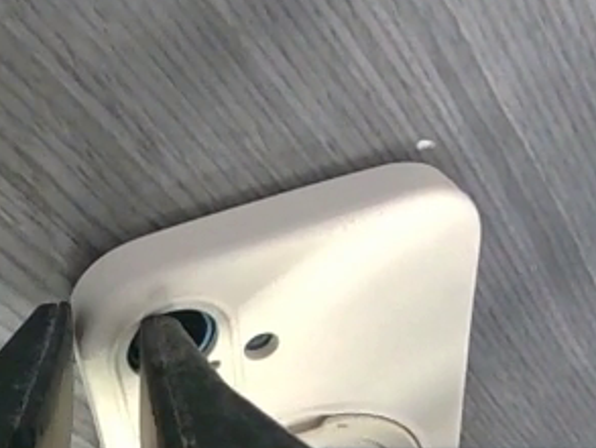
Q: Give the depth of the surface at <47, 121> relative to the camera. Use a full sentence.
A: The z-distance from the camera to the surface at <47, 121> is 5.1 inches.
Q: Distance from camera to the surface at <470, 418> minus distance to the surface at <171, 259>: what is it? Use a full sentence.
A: How much farther the surface at <470, 418> is than the surface at <171, 259> from the camera: 3.0 inches.
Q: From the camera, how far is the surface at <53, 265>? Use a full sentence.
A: The distance from the camera to the surface at <53, 265> is 5.8 inches.
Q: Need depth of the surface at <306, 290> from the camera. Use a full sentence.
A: In this image, the depth of the surface at <306, 290> is roughly 6.2 inches.
